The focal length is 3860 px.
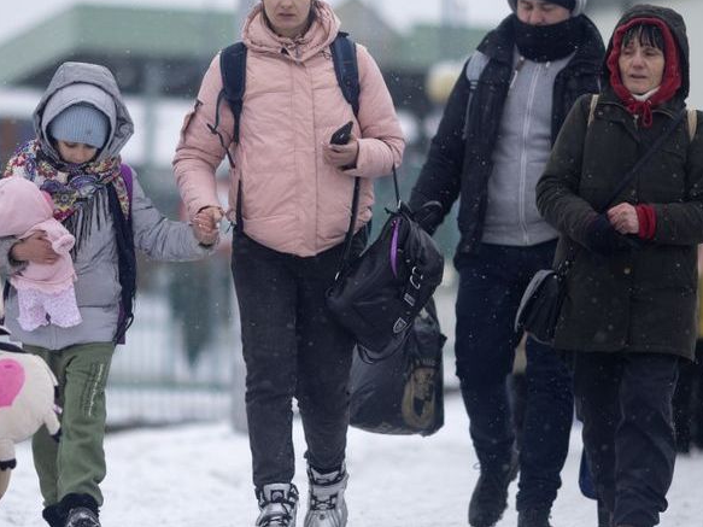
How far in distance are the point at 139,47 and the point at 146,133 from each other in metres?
1.73

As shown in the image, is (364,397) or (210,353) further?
(210,353)

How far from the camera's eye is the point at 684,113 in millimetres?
13120

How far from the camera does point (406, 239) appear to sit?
1338 cm

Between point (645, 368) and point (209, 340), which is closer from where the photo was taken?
point (645, 368)

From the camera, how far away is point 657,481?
12.7 metres

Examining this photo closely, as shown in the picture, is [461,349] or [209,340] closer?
[461,349]

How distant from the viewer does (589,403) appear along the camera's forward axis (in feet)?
44.0

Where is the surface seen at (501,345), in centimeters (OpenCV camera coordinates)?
(56, 31, 1447)

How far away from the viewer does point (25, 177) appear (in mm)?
13288

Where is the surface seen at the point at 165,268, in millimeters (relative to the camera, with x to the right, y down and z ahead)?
(-1624, 42, 33754)

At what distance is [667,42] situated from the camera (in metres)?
13.2

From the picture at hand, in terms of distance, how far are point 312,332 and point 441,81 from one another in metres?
34.5

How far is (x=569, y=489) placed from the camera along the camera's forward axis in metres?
19.6

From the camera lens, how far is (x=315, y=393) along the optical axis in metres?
13.7

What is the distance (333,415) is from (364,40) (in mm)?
66444

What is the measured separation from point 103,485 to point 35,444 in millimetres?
5171

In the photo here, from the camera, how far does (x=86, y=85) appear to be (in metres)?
13.3

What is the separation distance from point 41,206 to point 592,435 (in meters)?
2.12

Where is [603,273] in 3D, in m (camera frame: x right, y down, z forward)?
(0.85, 0.03, 12.99)

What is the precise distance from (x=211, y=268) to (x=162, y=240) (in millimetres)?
20174
